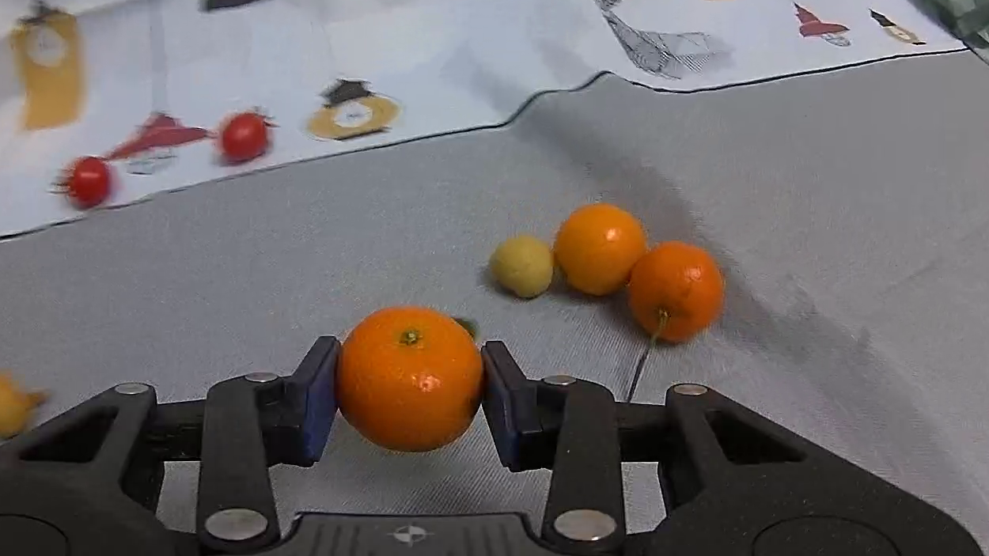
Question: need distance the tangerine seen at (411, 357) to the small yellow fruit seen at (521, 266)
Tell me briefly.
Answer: It's about 12.8 centimeters.

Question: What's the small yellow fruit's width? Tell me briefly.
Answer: It measures about 2.8 centimeters.

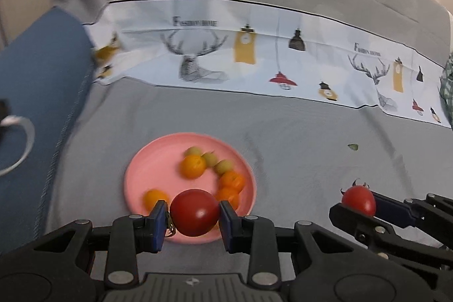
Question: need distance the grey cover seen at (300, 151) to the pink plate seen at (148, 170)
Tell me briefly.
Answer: It's about 29.7 centimeters.

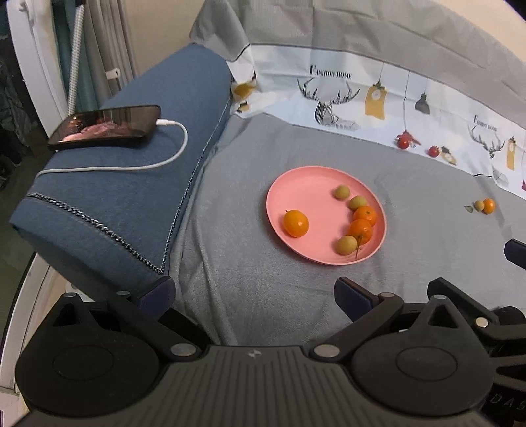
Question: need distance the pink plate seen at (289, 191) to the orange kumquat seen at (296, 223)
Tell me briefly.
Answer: It's about 8.5 centimeters.

